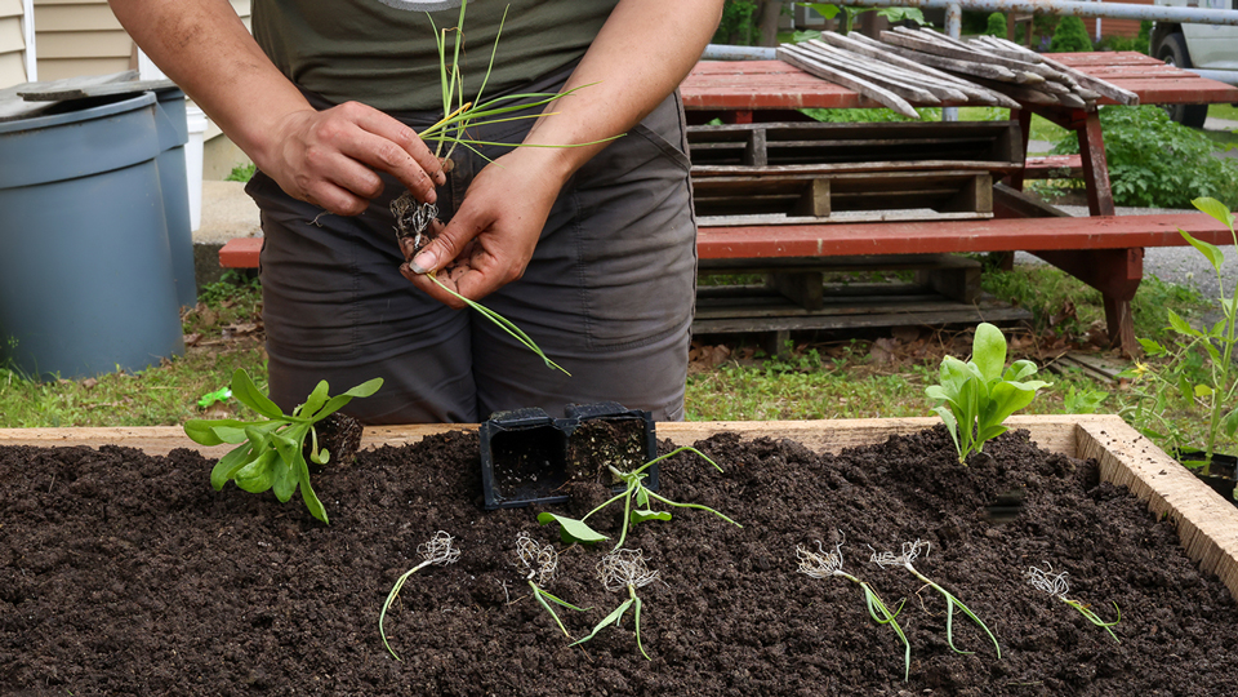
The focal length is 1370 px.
The camera is separated from the gray pants located at column 556, row 302 by 4 feet.
